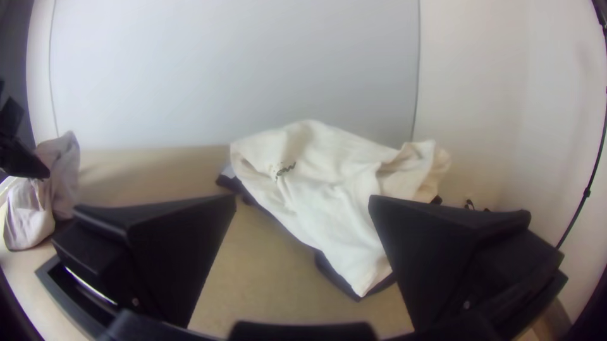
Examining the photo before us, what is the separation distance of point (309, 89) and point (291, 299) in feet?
2.058

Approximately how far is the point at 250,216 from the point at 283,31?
0.568 metres

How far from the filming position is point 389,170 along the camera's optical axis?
0.216m

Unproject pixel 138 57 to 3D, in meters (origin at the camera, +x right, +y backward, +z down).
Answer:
(-0.608, -0.578, -0.324)

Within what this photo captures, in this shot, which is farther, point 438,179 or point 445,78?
point 445,78

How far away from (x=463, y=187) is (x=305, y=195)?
46.85 inches

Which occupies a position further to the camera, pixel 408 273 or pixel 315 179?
pixel 315 179

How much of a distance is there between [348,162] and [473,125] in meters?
0.964

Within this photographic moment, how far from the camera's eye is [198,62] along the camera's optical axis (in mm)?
624

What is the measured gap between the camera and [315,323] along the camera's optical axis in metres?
0.146

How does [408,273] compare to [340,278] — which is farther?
[340,278]

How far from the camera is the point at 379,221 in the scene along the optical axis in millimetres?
94

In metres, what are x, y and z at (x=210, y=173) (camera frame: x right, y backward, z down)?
(-0.187, -0.406, 0.059)

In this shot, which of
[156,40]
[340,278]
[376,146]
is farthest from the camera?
[156,40]

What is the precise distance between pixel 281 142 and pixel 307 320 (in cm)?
22.8

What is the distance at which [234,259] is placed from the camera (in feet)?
0.707

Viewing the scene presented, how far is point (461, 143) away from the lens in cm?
85.5

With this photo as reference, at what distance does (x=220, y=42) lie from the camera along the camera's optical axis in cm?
61.0

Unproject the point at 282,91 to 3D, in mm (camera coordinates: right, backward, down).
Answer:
(-71, -696, -174)

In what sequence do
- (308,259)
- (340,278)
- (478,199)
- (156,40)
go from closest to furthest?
(340,278), (308,259), (156,40), (478,199)

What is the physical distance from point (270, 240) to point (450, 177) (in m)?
1.044

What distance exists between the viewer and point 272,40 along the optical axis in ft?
2.061

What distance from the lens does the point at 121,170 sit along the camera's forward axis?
392mm
